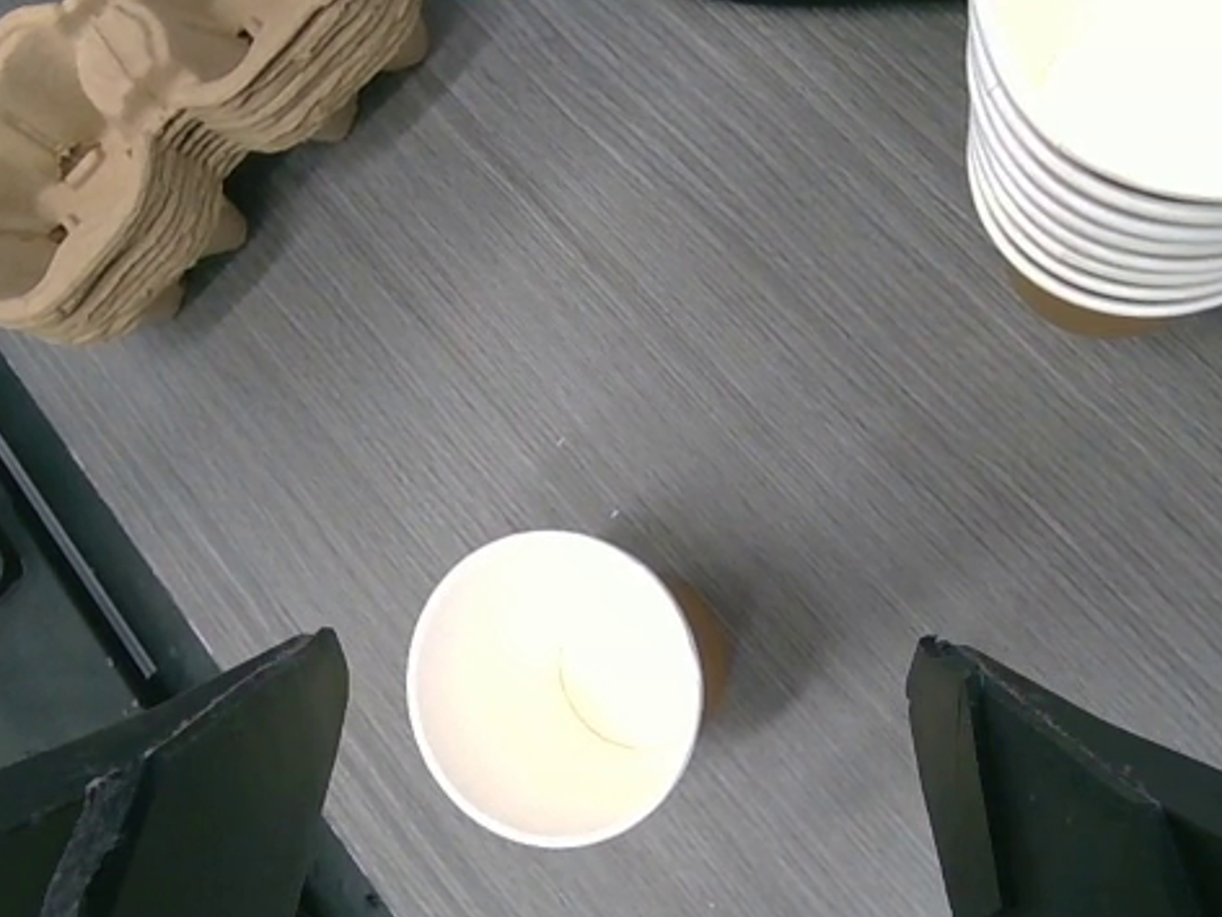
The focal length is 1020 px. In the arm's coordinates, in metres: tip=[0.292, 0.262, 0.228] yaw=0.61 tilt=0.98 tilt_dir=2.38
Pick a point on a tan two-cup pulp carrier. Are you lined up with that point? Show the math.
Tan two-cup pulp carrier: at (76, 148)
Where the gripper would land if it went straight down: (811, 641)
Error right in the image: about -0.286 m
Error up in the image: about 0.194 m
Image right, in the arm's axes = (cos(yaw), sin(yaw)) = (cos(0.61), sin(0.61)) = (0.820, 0.573)
Image up, in the arm's axes = (-sin(yaw), cos(yaw)) = (-0.573, 0.820)
Move = error right * image right + error up * image up = -0.286 * (0.820, 0.573) + 0.194 * (-0.573, 0.820) = (-0.346, -0.005) m
Goal = tip + move = (0.292, 0.262) + (-0.346, -0.005) = (-0.054, 0.257) m
Length of the move = sqrt((-0.346)^2 + (-0.005)^2) = 0.346 m
Lined up (within 0.02 m)? 0.346 >= 0.02, so no
